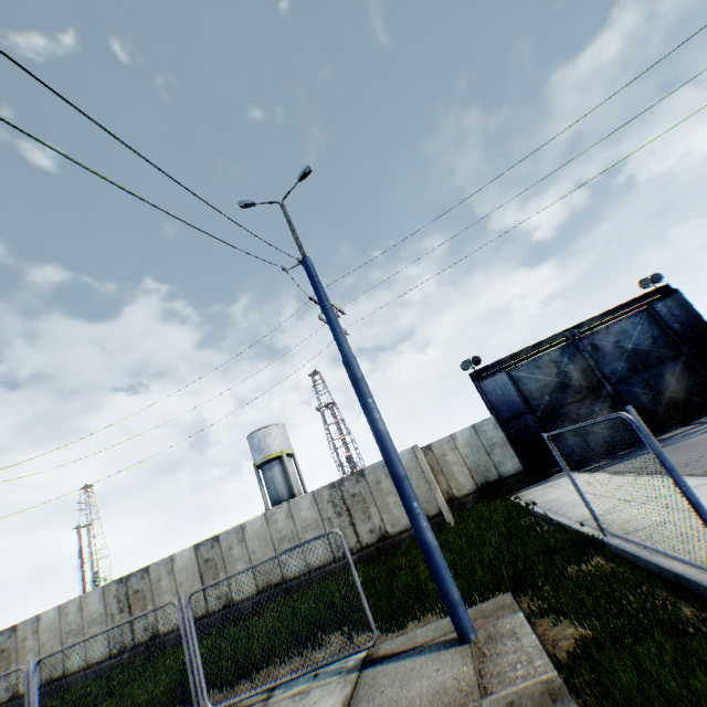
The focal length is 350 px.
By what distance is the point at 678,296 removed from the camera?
705 inches

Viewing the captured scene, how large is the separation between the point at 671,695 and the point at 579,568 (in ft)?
11.6

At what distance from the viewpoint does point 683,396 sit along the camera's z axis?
16.6 meters

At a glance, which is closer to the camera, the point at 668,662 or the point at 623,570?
the point at 668,662

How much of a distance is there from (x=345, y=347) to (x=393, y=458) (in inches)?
94.8

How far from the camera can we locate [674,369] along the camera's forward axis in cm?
1708

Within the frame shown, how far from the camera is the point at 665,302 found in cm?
1797

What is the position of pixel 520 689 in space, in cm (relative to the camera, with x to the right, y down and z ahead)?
(186, 374, 393)

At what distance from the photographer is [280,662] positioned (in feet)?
27.8

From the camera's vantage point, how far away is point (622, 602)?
4.78 meters

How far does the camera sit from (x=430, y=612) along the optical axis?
7664mm

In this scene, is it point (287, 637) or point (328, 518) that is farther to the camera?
point (328, 518)

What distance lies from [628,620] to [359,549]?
1202 centimetres

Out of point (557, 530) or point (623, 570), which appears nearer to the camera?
point (623, 570)

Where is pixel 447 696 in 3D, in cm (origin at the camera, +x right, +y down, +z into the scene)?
(116, 422, 435)

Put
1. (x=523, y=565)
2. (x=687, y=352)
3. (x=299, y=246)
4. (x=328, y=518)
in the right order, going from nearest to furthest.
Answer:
(x=523, y=565) < (x=299, y=246) < (x=328, y=518) < (x=687, y=352)

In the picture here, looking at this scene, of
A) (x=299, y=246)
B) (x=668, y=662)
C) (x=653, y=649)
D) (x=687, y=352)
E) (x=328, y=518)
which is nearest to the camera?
(x=668, y=662)

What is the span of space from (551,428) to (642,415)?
4.05m

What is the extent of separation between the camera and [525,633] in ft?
16.3

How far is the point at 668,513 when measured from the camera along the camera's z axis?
6.87 meters

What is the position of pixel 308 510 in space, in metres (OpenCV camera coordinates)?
(-1.97, 6.94, 15.58)

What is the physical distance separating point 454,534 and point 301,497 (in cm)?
703

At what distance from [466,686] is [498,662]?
1.75 ft
